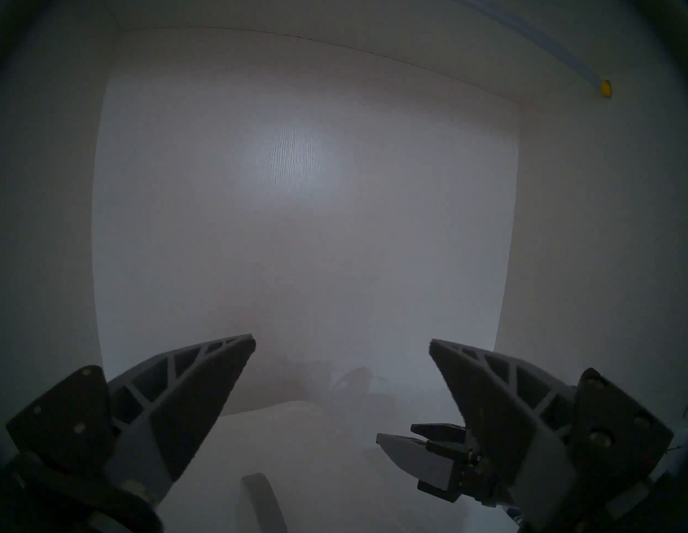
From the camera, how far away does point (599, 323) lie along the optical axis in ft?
1.49

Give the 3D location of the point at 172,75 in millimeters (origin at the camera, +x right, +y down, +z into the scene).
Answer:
(-329, -366, 433)

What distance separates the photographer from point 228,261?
0.51 m

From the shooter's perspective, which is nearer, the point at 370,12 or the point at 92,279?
the point at 370,12

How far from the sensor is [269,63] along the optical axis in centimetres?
47.8

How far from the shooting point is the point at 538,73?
475mm

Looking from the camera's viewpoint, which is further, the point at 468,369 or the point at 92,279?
the point at 92,279

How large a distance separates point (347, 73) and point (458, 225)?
426 millimetres

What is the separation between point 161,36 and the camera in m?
0.41

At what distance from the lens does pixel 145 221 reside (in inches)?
18.18

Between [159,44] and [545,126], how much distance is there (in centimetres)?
88.6

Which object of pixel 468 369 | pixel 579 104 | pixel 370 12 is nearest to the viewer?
pixel 468 369

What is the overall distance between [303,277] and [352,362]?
0.23 meters

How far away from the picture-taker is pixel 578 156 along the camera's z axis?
498 mm

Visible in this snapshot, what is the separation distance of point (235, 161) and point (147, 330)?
0.38m

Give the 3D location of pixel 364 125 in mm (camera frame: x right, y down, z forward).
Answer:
(45, -299, 549)

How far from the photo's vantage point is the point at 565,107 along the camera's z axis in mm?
511

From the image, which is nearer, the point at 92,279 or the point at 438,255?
the point at 92,279

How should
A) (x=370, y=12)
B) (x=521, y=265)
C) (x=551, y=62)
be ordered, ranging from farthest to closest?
1. (x=521, y=265)
2. (x=551, y=62)
3. (x=370, y=12)

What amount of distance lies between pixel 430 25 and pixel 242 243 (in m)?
0.54

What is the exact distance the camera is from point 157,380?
2.81 inches

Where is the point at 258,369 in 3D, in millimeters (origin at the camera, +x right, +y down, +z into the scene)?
(-183, 223, 558)

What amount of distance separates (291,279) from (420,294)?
1.020 feet
